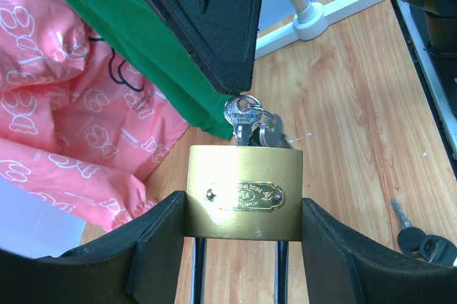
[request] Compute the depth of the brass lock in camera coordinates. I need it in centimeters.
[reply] Approximately 13.7 cm
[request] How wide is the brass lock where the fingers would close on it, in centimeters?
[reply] Approximately 5.5 cm
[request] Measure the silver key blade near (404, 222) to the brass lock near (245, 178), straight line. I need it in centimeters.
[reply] Approximately 22.9 cm
